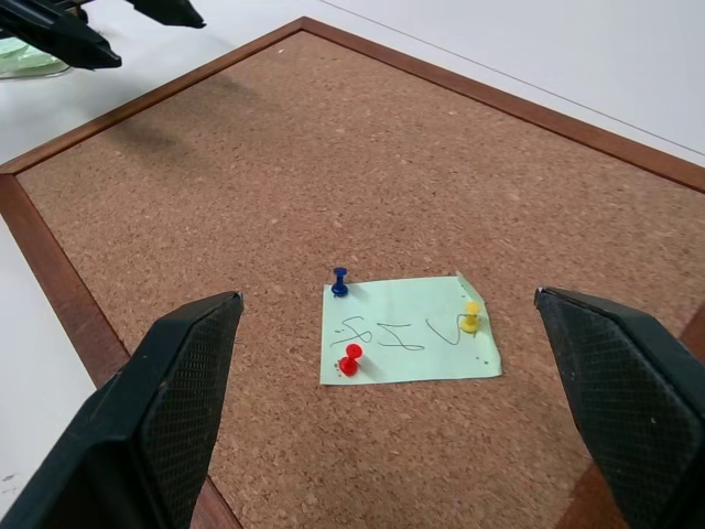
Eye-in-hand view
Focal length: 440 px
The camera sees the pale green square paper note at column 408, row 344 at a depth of 7 inches.
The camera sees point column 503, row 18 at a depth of 16 inches.
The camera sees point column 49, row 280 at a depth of 9 inches.
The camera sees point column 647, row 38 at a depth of 14 inches.
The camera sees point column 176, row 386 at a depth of 3 inches.
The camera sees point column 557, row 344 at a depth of 4 inches.
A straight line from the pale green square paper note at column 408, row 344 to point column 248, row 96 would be 9 inches long.
